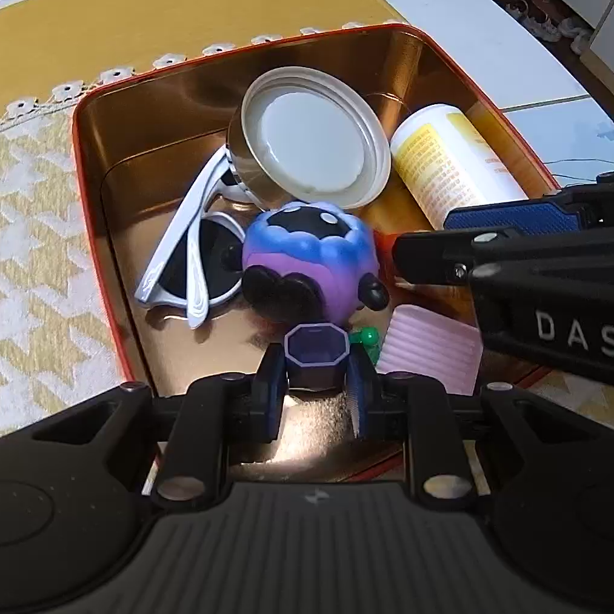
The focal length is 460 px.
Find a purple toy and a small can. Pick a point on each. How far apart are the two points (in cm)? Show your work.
Purple toy: at (311, 265), depth: about 15.0 cm
Small can: at (445, 163), depth: about 19.2 cm
Gap in the image plane: about 7.2 cm
Depth gap = 19.2 - 15.0 = 4.2 cm
Distance = sqrt(gap in the image plane^2 + depth gap^2) = sqrt(7.2^2 + 4.2^2) = 8.3 cm
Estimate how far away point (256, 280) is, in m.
0.154
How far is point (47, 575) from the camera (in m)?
0.037
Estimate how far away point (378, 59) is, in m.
0.236
